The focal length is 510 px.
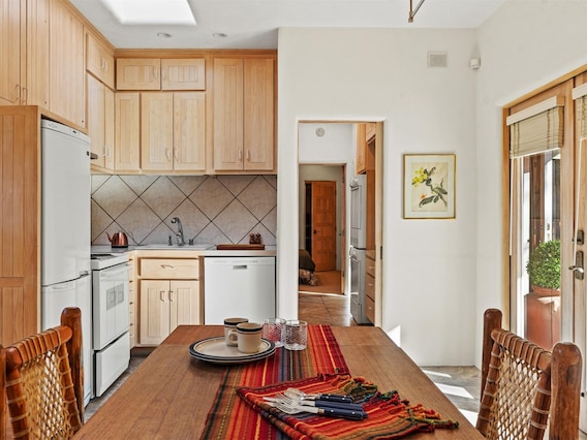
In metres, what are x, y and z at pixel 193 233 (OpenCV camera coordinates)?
(-0.97, 0.13, 4.92)

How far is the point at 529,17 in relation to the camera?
323 centimetres

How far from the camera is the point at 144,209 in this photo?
4.89 m

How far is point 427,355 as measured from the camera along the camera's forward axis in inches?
163

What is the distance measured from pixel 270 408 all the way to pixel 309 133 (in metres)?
6.59

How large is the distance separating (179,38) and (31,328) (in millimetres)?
2657

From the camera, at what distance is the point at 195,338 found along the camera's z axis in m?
1.79

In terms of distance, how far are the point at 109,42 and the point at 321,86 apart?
1865 millimetres

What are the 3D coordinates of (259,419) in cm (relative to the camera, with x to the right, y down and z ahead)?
(-7, 42, 108)

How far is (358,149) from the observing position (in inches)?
249

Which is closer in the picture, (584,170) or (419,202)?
(584,170)

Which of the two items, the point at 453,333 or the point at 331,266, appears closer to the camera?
the point at 453,333

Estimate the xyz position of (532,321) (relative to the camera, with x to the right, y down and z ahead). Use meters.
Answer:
(1.61, 0.69, 3.46)

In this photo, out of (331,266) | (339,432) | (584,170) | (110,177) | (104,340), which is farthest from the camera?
(331,266)

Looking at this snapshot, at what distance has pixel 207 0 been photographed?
3.53m

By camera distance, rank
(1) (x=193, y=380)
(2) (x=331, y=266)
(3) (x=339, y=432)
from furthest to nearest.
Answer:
(2) (x=331, y=266) > (1) (x=193, y=380) > (3) (x=339, y=432)

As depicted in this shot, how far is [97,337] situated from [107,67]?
2322 mm

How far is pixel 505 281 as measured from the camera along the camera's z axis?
12.3 feet

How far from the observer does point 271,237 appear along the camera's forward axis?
16.2ft

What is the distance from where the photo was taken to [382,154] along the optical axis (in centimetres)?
419

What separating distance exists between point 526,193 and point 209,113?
8.67ft

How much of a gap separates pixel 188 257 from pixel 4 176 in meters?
1.84

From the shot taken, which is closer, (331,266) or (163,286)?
(163,286)
